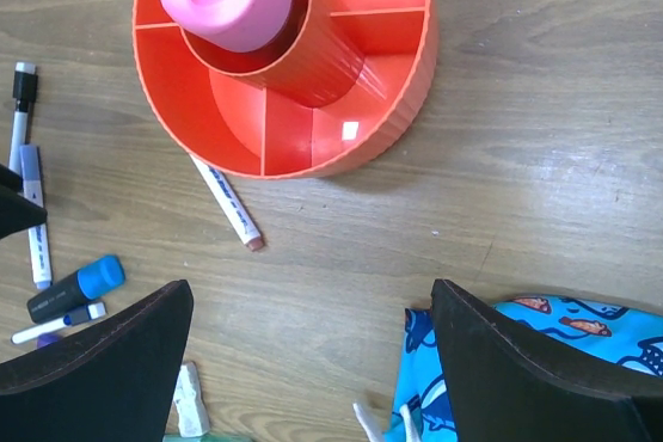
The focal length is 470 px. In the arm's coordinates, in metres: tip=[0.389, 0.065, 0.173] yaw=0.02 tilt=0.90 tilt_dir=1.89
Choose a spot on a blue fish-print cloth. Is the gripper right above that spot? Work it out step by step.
Blue fish-print cloth: at (655, 345)
Going straight down, the gripper lands at: (407, 254)
Gap right in the picture ≈ 0.128 m
Gap up in the picture ≈ -0.042 m
Picture right, in the arm's axes = (cos(yaw), sin(yaw)) = (cos(0.02), sin(0.02)) = (1.000, 0.020)
Picture up, in the arm's axes = (-sin(yaw), cos(yaw)) = (-0.020, 1.000)
Move = gap right · picture right + gap up · picture up = 0.128 · (1.000, 0.020) + (-0.042) · (-0.020, 1.000) = (0.129, -0.039) m
Target = tip + move = (0.389, 0.065) + (0.129, -0.039) = (0.518, 0.026) m
Length of the move = √(0.129² + (-0.039)²) = 0.135 m
Lined up (within 0.02 m)? 0.135 ≥ 0.02, so no
